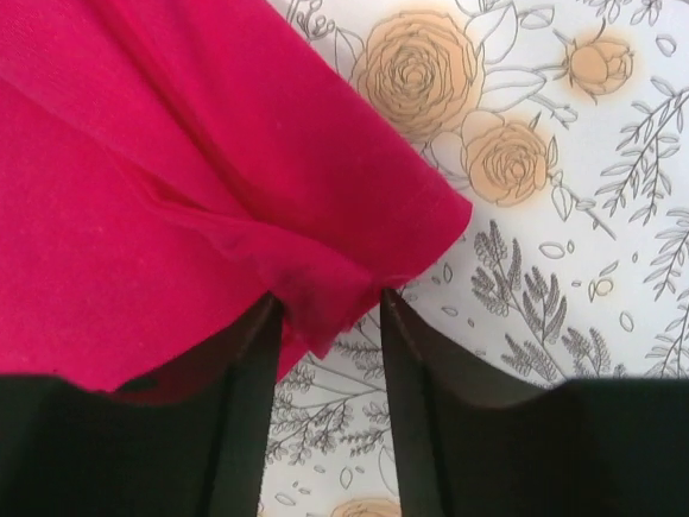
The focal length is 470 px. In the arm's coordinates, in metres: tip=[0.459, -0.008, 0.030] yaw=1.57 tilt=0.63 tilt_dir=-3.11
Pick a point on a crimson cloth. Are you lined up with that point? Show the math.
Crimson cloth: pixel (165, 163)
Spot straight below the gripper: (330, 293)
Error right in the picture ≈ -0.050 m
Error up in the picture ≈ 0.042 m
Picture right, in the arm's axes = (cos(yaw), sin(yaw)) = (cos(1.57), sin(1.57)) = (0.001, 1.000)
Picture up, in the arm's axes = (-sin(yaw), cos(yaw)) = (-1.000, 0.001)
Move = error right × picture right + error up × picture up = -0.050 × (0.001, 1.000) + 0.042 × (-1.000, 0.001) = (-0.042, -0.050) m
Target = tip + move = (0.459, -0.008) + (-0.042, -0.050) = (0.417, -0.058) m
Length of the move = √((-0.042)² + (-0.050)²) = 0.065 m
Lined up (within 0.02 m)? 0.065 ≥ 0.02, so no
